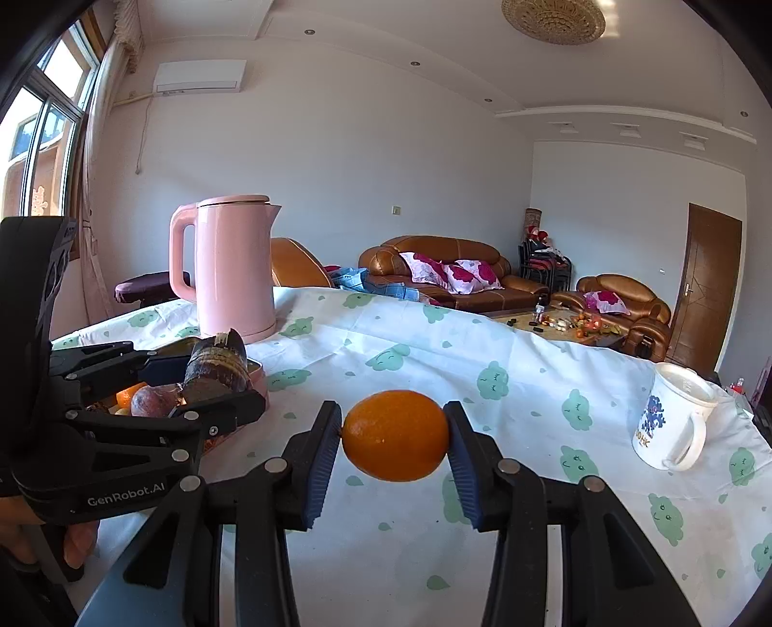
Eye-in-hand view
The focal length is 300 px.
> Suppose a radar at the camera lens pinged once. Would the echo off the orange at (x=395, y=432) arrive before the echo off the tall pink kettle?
Yes.
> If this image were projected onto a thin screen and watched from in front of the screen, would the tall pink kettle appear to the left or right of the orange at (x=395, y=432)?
Left.
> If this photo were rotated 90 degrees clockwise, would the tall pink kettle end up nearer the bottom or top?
Top.
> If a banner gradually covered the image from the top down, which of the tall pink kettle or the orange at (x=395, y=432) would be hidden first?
The tall pink kettle.
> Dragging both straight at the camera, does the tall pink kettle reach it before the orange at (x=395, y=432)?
No.
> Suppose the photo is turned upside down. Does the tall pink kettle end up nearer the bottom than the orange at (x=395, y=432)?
Yes.
